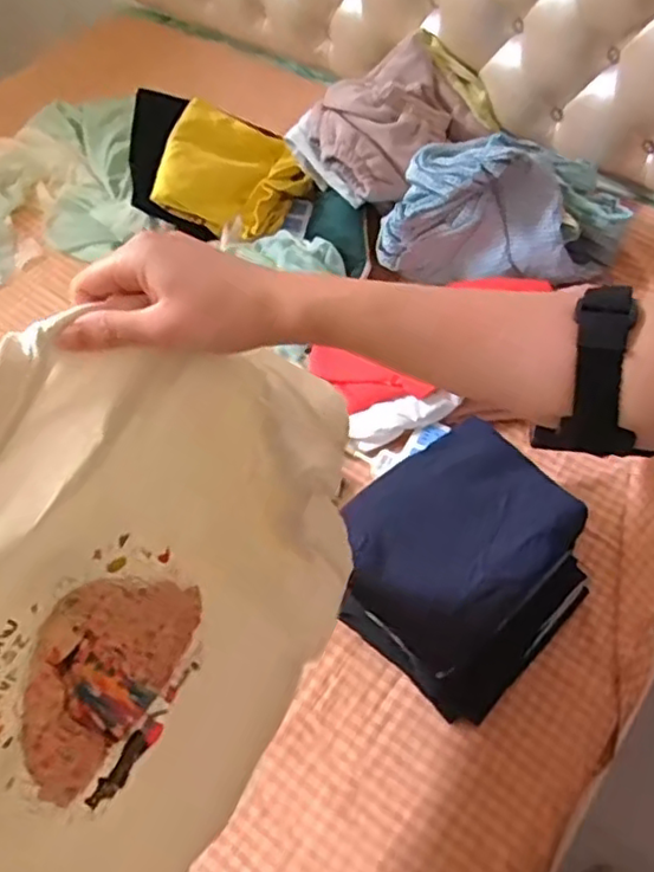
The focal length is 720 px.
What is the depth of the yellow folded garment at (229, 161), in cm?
128.5
